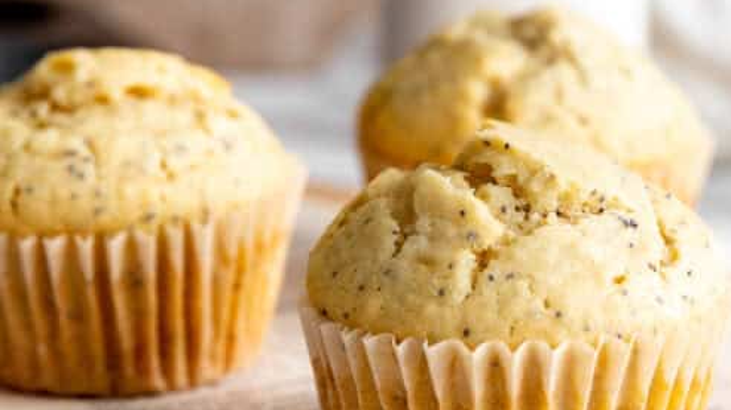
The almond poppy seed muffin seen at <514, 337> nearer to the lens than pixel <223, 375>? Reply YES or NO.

YES.

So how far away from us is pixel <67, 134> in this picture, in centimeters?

Depth: 60.7 centimeters.

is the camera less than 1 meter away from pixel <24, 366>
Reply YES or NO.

YES.

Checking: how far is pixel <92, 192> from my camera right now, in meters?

0.599 meters from the camera.

